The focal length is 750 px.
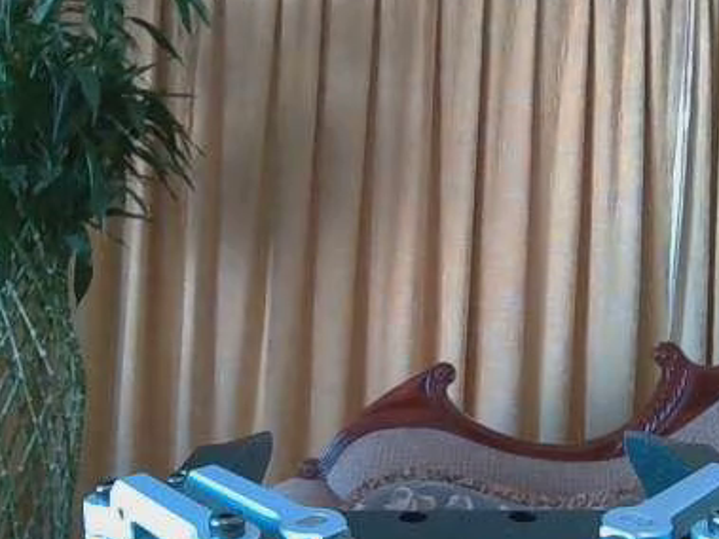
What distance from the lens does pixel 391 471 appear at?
1.728m

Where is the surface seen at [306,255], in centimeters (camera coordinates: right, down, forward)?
(-17.2, -4.6, 250.2)

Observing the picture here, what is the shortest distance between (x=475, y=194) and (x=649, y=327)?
2.299ft

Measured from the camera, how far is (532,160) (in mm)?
2396

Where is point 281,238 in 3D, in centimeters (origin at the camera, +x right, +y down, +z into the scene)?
(-25.3, -10.3, 251.1)

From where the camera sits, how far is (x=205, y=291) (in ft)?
8.289

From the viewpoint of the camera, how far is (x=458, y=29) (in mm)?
2448

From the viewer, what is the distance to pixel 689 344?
2.280 meters

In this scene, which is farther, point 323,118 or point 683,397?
point 323,118

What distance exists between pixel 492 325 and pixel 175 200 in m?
1.121

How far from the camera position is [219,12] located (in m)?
2.553

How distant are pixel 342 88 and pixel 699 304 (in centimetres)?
135.3

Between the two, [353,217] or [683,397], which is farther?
[353,217]

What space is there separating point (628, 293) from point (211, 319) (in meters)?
1.360

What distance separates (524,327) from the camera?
2.379 m

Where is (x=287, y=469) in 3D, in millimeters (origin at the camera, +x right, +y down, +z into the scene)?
(-233, 658, 2473)

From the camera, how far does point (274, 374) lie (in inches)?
99.04

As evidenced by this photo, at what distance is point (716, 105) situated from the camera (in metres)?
2.336

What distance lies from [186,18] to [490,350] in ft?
4.470

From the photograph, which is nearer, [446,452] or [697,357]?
[446,452]

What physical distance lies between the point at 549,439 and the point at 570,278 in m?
0.520
